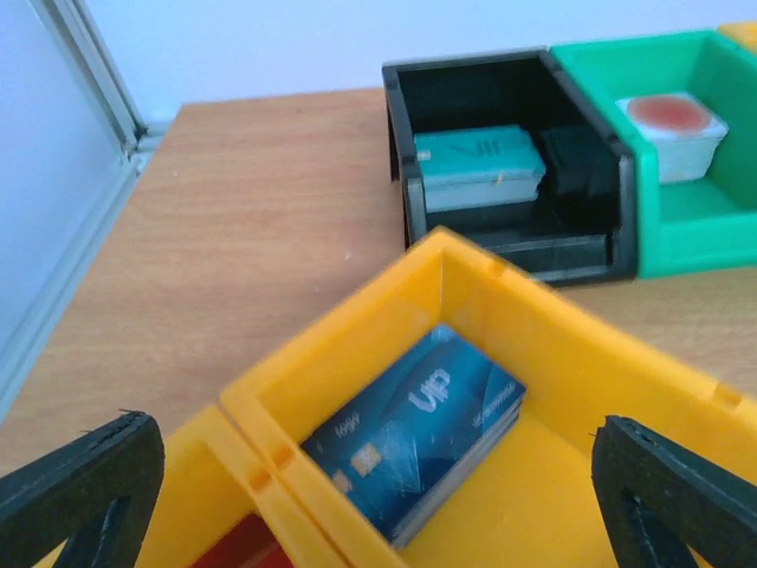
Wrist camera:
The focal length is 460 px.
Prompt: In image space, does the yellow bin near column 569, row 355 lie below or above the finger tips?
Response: Above.

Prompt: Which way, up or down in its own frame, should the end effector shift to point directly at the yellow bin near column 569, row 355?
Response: Down.

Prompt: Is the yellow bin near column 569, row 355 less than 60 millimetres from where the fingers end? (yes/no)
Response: No.

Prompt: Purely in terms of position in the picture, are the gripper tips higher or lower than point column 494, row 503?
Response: Higher.

